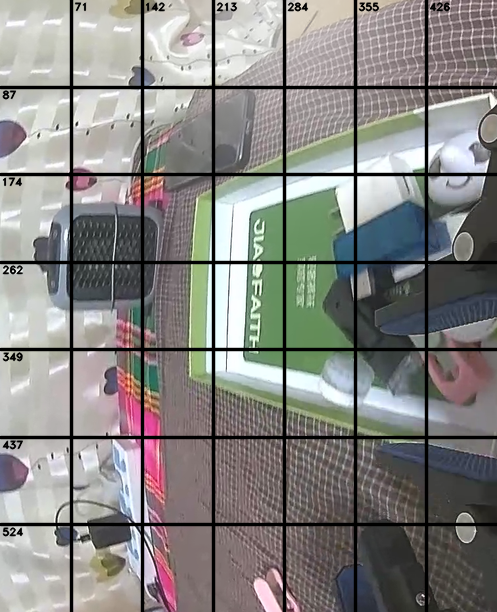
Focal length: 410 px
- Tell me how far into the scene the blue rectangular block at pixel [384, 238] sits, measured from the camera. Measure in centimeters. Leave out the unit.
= 16.2
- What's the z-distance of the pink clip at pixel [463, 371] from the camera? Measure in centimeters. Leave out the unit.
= 13.5
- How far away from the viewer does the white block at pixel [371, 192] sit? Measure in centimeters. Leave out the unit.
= 17.3
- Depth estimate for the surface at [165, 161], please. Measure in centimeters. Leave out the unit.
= 40.7
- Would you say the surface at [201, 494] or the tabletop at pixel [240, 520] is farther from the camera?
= surface at [201, 494]
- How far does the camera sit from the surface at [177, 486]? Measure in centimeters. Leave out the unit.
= 39.7
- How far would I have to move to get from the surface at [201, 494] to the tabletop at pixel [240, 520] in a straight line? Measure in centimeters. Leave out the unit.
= 6.7
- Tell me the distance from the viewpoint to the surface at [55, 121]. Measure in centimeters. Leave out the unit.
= 46.9
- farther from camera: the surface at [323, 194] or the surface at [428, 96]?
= surface at [323, 194]
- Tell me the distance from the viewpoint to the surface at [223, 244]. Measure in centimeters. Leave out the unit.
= 29.8
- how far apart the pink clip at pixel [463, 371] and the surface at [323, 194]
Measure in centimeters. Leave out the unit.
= 13.2
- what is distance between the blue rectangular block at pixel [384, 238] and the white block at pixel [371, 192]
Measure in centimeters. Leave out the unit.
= 2.6
